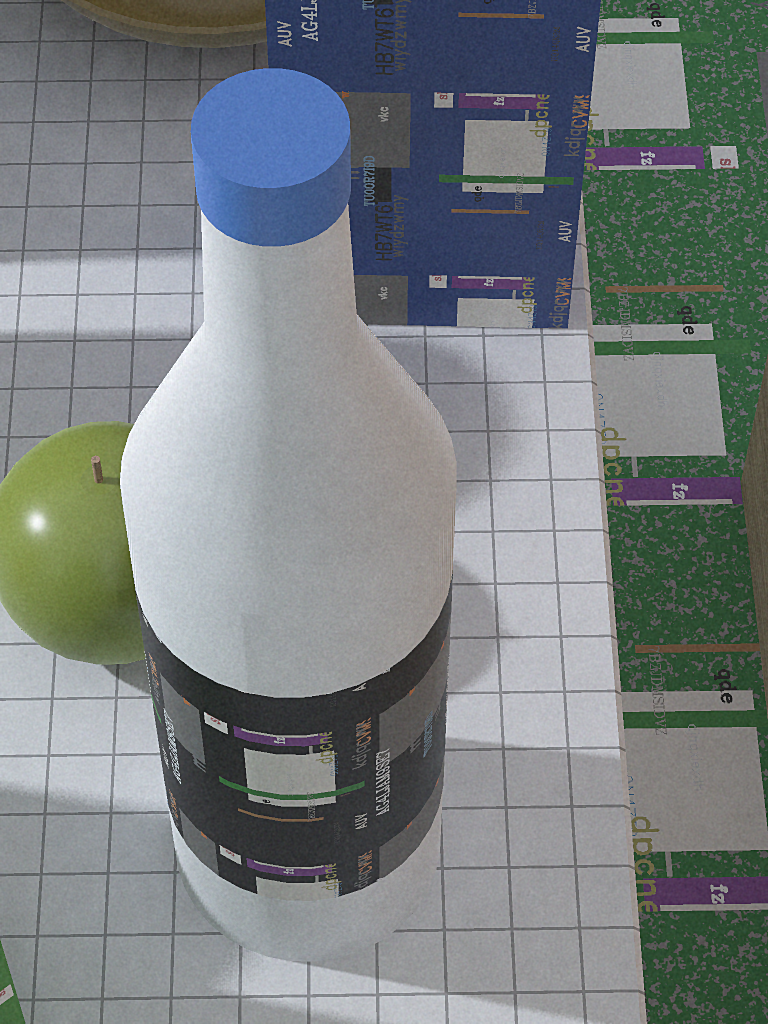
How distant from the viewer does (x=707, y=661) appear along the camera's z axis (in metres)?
1.718

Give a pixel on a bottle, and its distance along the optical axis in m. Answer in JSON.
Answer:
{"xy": [292, 554], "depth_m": 0.546}

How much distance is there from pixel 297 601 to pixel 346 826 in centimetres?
11.0

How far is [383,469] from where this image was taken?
0.545 metres

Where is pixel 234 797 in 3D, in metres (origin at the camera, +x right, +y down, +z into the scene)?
(-0.037, 0.071, 0.634)

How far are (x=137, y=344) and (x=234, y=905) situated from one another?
21.5 cm

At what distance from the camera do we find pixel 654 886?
1627 mm

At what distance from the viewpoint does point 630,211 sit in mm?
1934

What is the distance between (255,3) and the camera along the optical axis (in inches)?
35.70

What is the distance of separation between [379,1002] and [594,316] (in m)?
1.218

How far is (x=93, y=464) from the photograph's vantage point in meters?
0.711

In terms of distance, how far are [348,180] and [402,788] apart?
0.679 ft

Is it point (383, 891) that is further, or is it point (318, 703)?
point (383, 891)

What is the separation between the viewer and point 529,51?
72.4 centimetres

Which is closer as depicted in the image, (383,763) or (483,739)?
(383,763)

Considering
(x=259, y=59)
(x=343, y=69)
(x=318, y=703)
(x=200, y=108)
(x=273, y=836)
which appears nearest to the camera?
(x=200, y=108)

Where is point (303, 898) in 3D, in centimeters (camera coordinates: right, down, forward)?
(-2.1, 10.2, 67.5)

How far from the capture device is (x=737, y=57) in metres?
2.022
